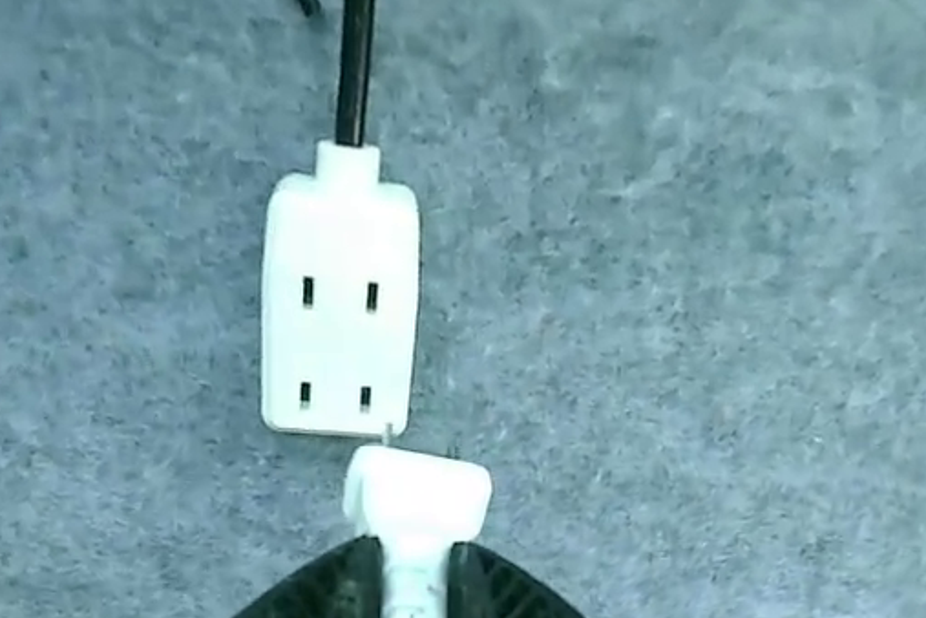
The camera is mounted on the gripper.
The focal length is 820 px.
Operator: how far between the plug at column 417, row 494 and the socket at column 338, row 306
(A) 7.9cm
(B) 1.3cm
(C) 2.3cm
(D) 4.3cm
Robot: D
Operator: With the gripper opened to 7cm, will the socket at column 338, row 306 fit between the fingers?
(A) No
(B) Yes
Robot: B
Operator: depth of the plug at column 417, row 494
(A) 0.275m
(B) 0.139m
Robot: B
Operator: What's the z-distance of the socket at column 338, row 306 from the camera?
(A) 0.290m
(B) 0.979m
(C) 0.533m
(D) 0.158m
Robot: D
